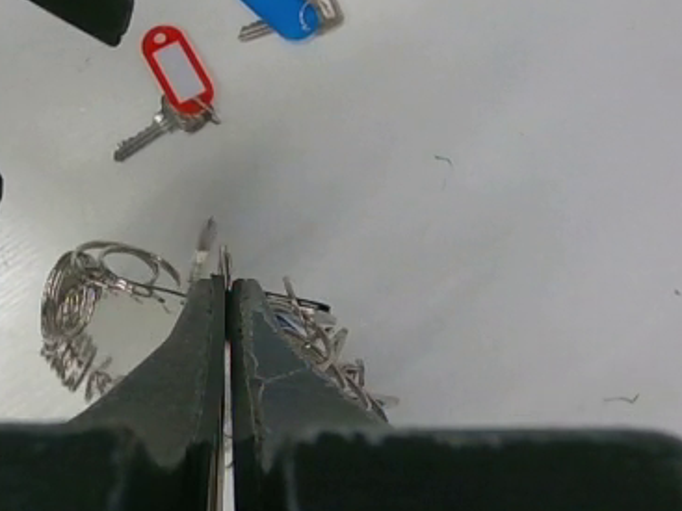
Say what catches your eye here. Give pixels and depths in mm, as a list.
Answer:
- red-headed key (175, 75): 336 mm
- blue-headed key (281, 4): 346 mm

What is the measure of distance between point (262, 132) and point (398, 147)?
65 millimetres

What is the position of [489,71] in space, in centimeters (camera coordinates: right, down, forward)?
(7.2, -9.1, 36.5)

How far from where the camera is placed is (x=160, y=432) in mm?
74

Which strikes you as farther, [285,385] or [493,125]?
[493,125]

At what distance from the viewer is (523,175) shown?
36.0 cm

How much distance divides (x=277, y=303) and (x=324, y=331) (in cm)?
2.4

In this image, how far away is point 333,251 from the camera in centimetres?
33.9

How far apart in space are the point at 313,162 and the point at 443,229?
6.8 centimetres

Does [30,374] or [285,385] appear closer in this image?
[285,385]

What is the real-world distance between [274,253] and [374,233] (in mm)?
48

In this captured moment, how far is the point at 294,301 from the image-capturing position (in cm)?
32.5

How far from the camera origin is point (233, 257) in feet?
1.086

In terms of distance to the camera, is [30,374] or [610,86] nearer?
[30,374]

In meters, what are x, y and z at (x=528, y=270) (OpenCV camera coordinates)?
(0.086, 0.006, 0.354)

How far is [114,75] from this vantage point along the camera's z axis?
0.332m

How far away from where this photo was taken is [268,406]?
8.4 cm

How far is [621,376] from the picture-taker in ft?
1.165
